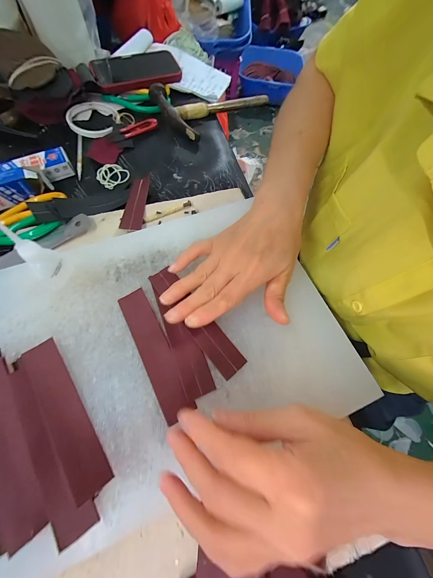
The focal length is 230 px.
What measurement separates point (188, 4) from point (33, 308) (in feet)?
7.585

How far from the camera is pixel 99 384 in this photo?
0.651ft

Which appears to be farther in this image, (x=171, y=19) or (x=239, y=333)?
(x=171, y=19)

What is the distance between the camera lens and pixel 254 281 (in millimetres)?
206

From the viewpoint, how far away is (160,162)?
0.384 meters

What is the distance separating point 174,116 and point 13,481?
504mm

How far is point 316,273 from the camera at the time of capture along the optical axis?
0.276 m

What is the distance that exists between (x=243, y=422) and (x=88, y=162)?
42.5cm

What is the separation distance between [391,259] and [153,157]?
378 millimetres

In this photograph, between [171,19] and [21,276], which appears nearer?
[21,276]

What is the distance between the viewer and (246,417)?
6.04 inches

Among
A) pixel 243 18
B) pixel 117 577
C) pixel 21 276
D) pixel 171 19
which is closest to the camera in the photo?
pixel 117 577

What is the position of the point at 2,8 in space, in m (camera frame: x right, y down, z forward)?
(-0.353, -0.461, 0.372)

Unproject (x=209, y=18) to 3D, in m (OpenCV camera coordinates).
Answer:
(-0.049, -1.849, 1.546)

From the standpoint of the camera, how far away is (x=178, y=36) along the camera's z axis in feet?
1.716

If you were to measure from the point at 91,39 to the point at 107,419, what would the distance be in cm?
70.6

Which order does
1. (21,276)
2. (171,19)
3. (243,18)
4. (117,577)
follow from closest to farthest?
(117,577)
(21,276)
(171,19)
(243,18)

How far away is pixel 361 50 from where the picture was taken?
0.194 meters

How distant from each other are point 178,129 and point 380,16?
0.312 metres

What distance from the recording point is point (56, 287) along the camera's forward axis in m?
0.232

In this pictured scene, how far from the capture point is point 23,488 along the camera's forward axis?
0.529 feet

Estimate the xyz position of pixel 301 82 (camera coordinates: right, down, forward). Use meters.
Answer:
(0.107, -0.262, 0.287)

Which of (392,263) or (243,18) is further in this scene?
(243,18)
